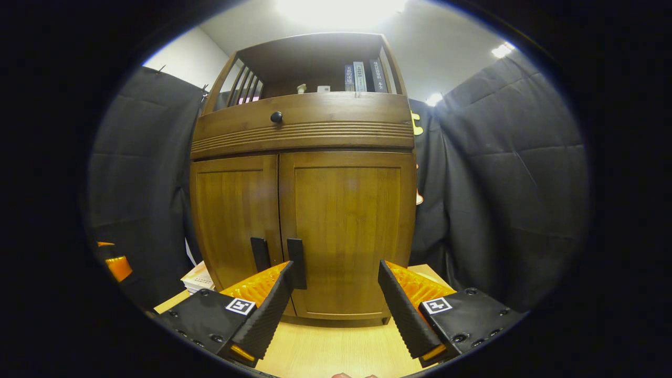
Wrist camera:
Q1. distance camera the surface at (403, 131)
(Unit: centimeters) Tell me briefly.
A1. The camera is 30.6 cm from the surface at (403, 131).

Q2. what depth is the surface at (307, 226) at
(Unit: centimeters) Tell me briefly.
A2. I'd estimate 32.4 cm.

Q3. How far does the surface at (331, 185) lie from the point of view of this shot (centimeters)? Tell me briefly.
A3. It's about 31.6 cm away.

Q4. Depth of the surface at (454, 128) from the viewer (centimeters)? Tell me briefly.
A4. It's roughly 80.7 cm from the lens.

